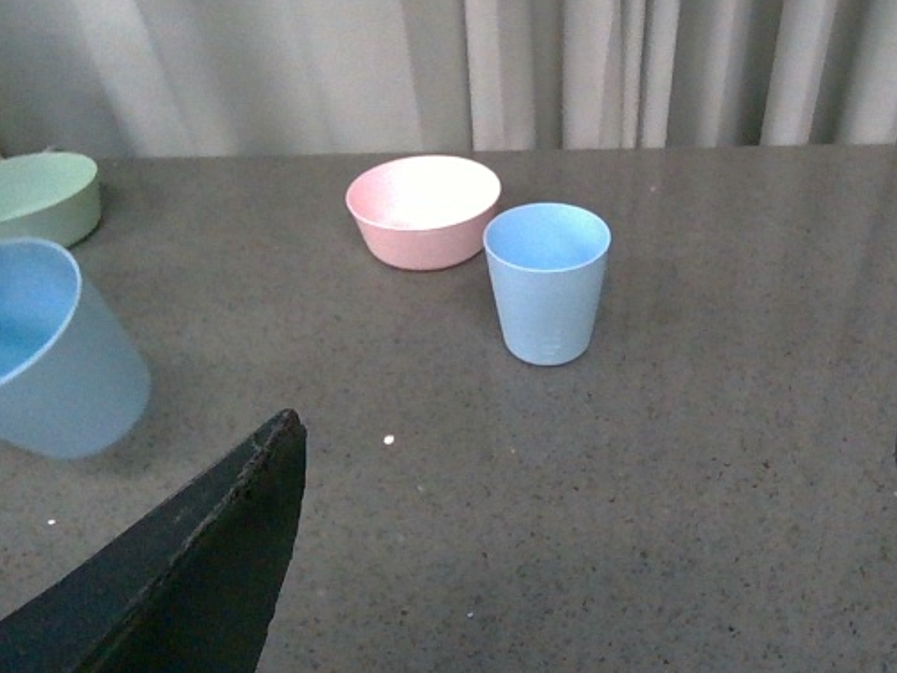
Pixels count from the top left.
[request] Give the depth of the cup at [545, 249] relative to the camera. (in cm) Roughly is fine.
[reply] 47
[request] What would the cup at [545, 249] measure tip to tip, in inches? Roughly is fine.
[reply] 4
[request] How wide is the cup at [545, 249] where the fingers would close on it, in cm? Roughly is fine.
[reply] 7
